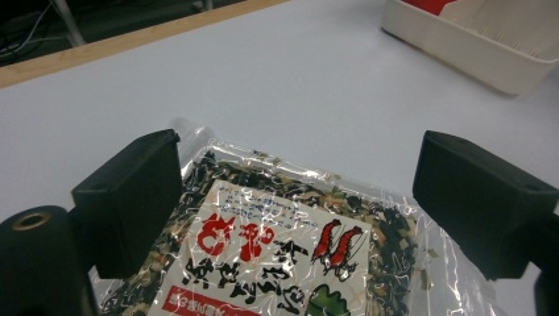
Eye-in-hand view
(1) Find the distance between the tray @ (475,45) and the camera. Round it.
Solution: approximately 34 centimetres
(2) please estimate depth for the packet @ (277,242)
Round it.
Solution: approximately 19 centimetres
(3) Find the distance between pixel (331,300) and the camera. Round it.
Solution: approximately 17 centimetres
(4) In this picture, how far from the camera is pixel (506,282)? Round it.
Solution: approximately 20 centimetres
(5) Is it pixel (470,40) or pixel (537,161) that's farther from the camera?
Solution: pixel (470,40)
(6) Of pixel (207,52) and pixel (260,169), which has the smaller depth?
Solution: pixel (260,169)
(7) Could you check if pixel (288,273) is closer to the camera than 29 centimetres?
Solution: yes
